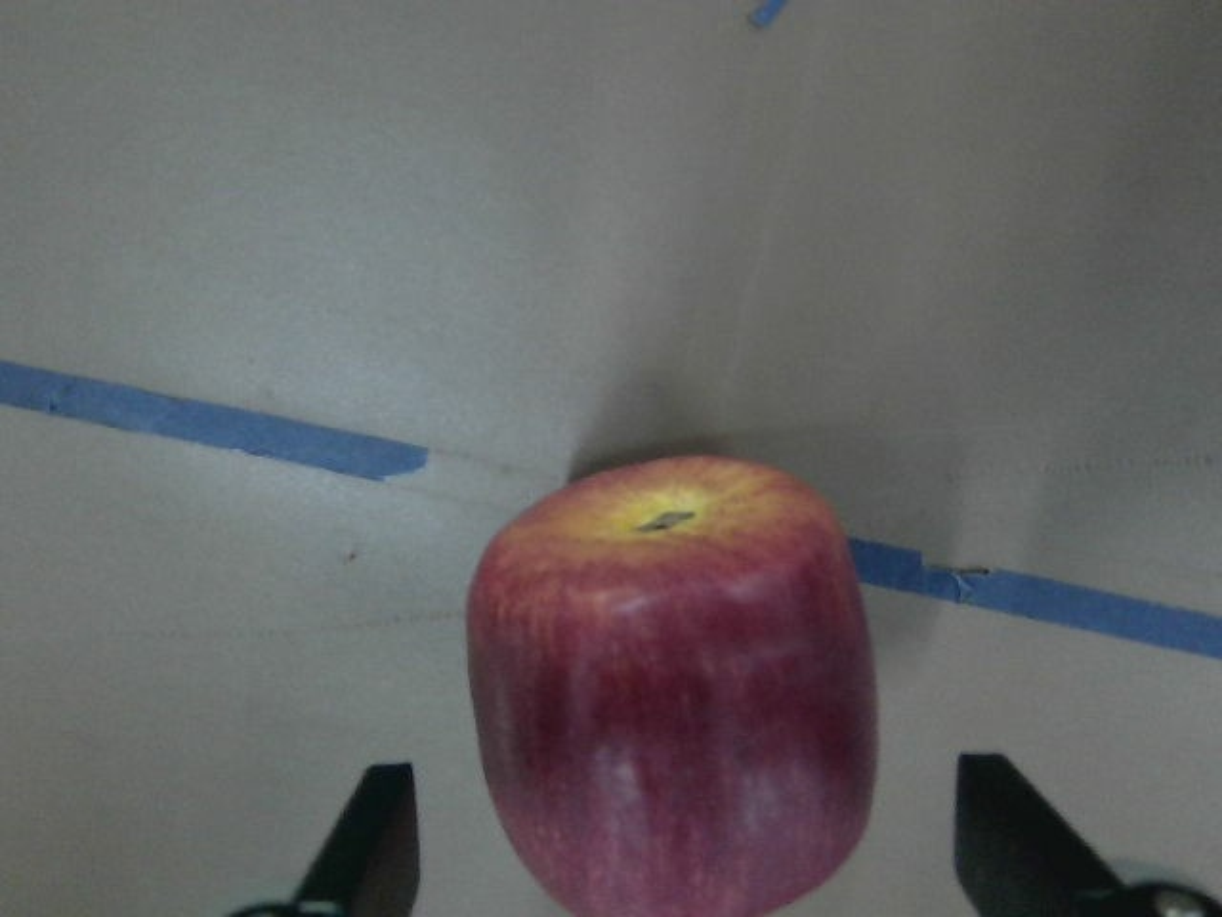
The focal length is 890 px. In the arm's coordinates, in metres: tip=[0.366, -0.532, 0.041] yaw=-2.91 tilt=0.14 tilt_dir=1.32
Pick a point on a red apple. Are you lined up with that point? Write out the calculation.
Red apple: at (673, 663)
Spot straight below the gripper: (680, 778)
Gap right in the picture ≈ -0.001 m
Gap up in the picture ≈ 0.035 m
Picture right, in the arm's axes = (cos(yaw), sin(yaw)) = (cos(-2.91), sin(-2.91)) = (-0.973, -0.230)
Picture up, in the arm's axes = (-sin(yaw), cos(yaw)) = (0.230, -0.973)
Move = gap right × picture right + gap up × picture up = -0.001 × (-0.973, -0.230) + 0.035 × (0.230, -0.973) = (0.009, -0.034) m
Goal = tip + move = (0.366, -0.532) + (0.009, -0.034) = (0.375, -0.566) m
Distance to move = √(0.009² + (-0.034)²) = 0.035 m
Lined up (within 0.02 m)? 0.035 ≥ 0.02, so no
